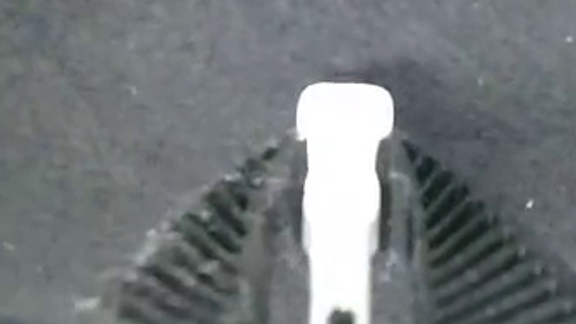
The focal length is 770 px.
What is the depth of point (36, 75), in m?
0.123
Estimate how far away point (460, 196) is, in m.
0.112
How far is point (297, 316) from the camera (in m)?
0.147
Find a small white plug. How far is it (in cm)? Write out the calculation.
Location: (345, 227)
Edges: (345, 84), (345, 311)
Size in the image = 311 - 84 = 227 px
Physical size ≈ 3.5 cm
Depth = focal length × physical size / size in the image = 770 × 3.5 / 227 = 11.9 cm
